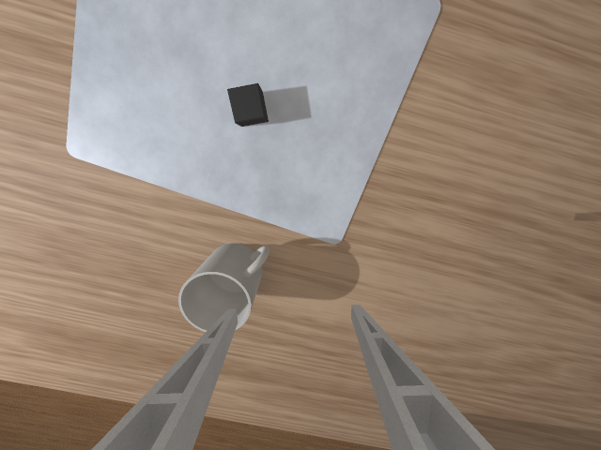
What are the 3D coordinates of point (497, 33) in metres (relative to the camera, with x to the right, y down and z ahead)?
(0.234, -0.229, 0.276)

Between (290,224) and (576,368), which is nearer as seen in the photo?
(290,224)

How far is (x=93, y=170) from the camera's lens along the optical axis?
31.7 centimetres

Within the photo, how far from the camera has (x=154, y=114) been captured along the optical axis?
29.7 cm

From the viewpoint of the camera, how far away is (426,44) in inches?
10.98

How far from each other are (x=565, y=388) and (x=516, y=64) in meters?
0.570

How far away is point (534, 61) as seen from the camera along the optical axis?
284mm

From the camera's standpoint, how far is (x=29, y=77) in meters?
0.286

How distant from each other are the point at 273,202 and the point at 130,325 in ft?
1.062

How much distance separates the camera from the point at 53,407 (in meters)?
1.642

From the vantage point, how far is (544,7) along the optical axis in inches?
10.61

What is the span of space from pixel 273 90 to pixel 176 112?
0.128 meters

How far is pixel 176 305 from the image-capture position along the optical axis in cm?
37.7

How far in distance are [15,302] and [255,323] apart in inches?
15.25

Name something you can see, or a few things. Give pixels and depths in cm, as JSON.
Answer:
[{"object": "cube", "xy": [248, 105], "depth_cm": 26.2}, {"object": "mug", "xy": [221, 290], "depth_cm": 36.0}]

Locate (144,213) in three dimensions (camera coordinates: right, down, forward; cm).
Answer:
(-22.6, -1.7, 33.4)

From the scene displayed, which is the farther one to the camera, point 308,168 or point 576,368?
point 576,368

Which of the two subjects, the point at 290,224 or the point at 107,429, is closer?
the point at 290,224
